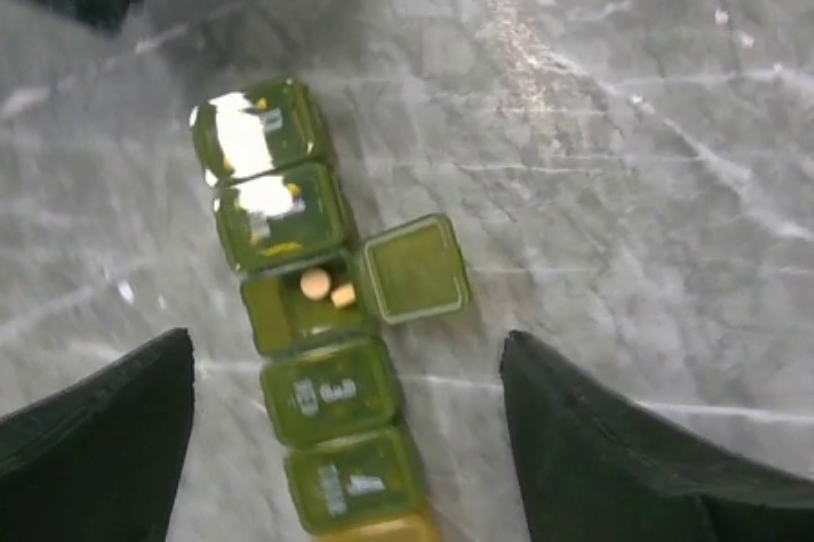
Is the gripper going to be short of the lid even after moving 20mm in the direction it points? Yes.
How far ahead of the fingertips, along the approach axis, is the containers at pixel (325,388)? 32mm.
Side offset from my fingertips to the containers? 10mm to the left.
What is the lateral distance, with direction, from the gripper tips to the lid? 17mm to the right.
